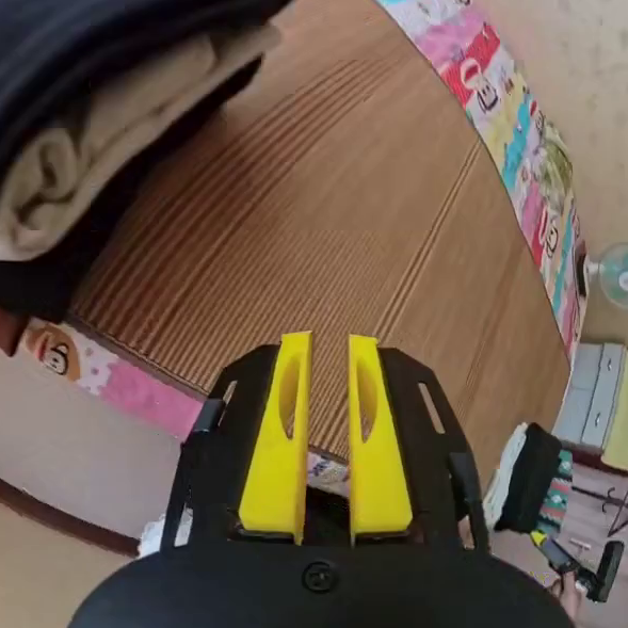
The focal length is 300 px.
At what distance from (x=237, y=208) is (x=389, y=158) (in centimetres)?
26.6

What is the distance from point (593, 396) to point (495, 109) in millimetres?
1977

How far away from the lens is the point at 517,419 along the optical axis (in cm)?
77.0

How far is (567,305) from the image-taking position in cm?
100.2

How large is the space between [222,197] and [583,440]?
2308 mm

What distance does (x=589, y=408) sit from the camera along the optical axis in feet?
4.641

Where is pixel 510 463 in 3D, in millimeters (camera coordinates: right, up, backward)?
(589, -440, -706)

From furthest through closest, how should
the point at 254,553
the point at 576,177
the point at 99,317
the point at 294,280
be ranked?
the point at 576,177 → the point at 294,280 → the point at 99,317 → the point at 254,553

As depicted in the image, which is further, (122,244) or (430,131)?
(430,131)

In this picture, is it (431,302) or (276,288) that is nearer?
(276,288)

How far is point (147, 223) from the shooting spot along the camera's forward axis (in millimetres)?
291

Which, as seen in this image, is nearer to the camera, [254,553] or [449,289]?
[254,553]

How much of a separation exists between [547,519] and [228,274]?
1184mm

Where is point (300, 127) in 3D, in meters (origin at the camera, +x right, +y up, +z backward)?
(-0.022, 0.253, -0.367)

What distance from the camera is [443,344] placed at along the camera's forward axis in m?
0.528

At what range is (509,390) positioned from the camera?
713 mm

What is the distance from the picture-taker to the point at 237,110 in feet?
1.069

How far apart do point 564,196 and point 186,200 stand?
4.247ft

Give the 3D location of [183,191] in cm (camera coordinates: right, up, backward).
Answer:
(-14.6, 13.9, -30.7)

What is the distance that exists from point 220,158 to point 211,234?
0.307ft

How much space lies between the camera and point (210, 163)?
318mm

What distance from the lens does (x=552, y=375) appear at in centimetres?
93.1

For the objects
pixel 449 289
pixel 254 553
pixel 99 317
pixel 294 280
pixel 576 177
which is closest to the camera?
pixel 254 553
